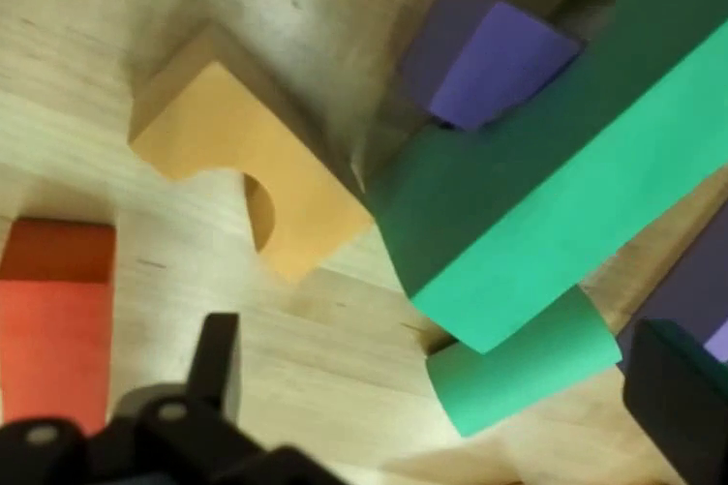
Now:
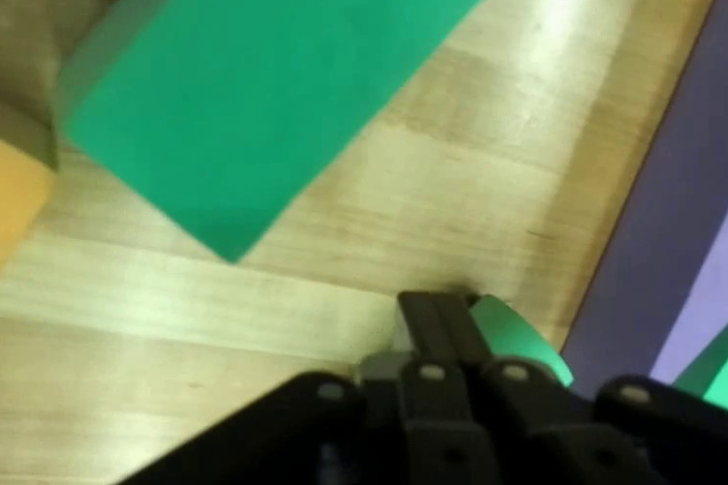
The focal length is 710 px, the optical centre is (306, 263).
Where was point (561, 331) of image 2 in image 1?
[624, 317]
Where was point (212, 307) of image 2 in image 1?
[367, 254]
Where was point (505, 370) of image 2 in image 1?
on the gripper
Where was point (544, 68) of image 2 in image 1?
hidden
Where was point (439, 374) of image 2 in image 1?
on the gripper
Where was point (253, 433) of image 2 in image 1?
on the gripper
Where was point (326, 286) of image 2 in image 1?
hidden
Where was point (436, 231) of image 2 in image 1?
hidden
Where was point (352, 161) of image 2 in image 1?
hidden
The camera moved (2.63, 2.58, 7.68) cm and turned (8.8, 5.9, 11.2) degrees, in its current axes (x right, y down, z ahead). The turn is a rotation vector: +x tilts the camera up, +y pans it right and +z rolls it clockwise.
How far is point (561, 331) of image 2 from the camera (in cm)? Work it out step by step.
Match in image 1: (624, 317)
Lens distortion: small
With the camera's turn undone = (624, 317) rotated by (-8.8, -5.9, -11.2) degrees = (559, 369)
Parallax in y = 369 − 331 = 38 px
Pixels from centre = 369 − 263 = 106 px
Depth = (focal length × move down − pixels from centre × move ahead) / parallax = (710 × 2.58 − 106 × 7.68) / 38 = (1831.8 − 814.08) / 38 = 1017.72 / 38 = 26.8 cm
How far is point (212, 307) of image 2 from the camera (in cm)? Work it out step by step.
Match in image 1: (367, 254)
Lens distortion: small
With the camera's turn undone = (367, 254) rotated by (-8.8, -5.9, -11.2) degrees = (302, 358)
Parallax in x = 302 − 212 = 90 px
Pixels from centre = 302 − 306 = -4 px
Depth = (focal length × move right − pixels from centre × move ahead) / parallax = (710 × 2.63 − (-4) × 7.68) / 90 = (1867.3 − (-30.72)) / 90 = 1898.02 / 90 = 21.1 cm
